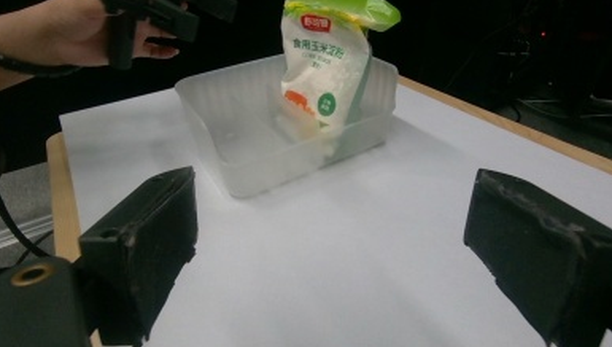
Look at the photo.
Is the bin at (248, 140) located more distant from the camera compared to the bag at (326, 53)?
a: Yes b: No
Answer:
a: Yes
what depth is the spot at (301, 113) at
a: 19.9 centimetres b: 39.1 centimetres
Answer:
b: 39.1 centimetres
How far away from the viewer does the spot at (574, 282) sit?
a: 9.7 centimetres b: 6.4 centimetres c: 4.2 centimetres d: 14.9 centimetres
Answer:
b: 6.4 centimetres
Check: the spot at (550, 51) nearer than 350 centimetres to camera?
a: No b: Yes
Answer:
b: Yes
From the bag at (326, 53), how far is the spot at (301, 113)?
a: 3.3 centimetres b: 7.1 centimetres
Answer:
b: 7.1 centimetres
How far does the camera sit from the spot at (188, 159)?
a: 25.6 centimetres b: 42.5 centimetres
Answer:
b: 42.5 centimetres
